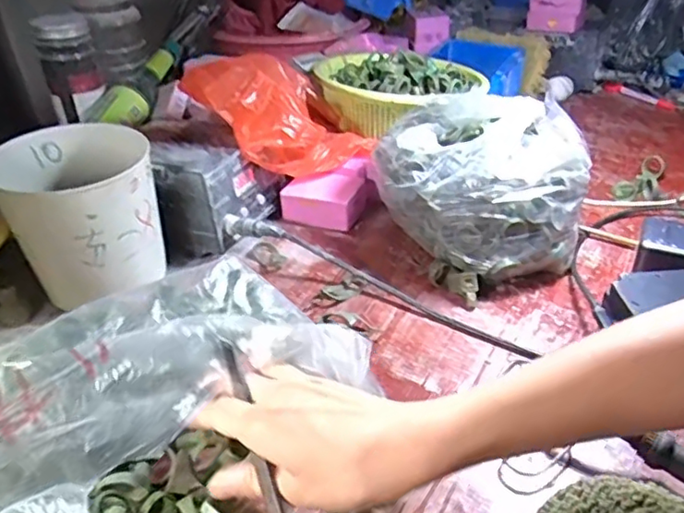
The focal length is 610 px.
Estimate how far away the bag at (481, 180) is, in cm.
55.9
